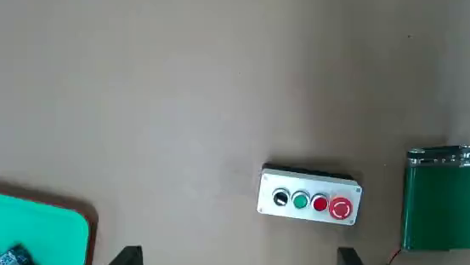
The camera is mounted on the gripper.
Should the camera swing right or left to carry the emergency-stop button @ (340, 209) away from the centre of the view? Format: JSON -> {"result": "left"}
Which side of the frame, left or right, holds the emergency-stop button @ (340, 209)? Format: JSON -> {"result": "right"}
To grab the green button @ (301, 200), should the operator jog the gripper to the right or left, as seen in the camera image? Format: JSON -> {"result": "right"}
